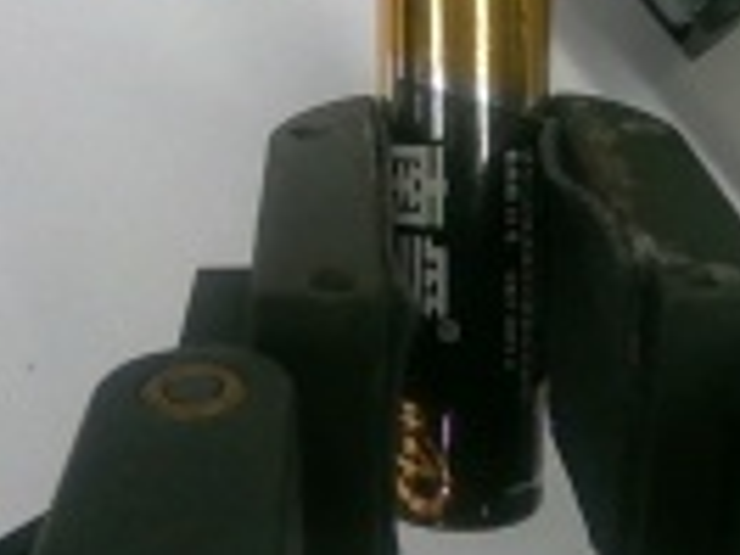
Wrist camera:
Looking through the camera, the black-and-gold battery @ column 462, row 215 is about 9.2 centimeters away.
Looking through the camera, the spot at column 154, row 199 is about 15.0 centimeters away.
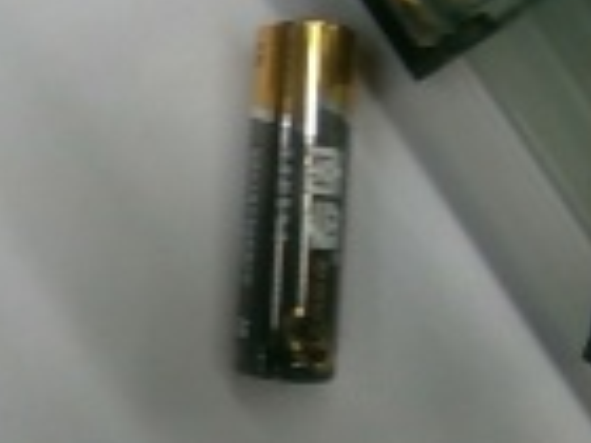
Looking through the camera, the battery @ column 297, row 200 is about 12.6 centimeters away.
Looking through the camera, the spot at column 365, row 394 is about 13.9 centimeters away.
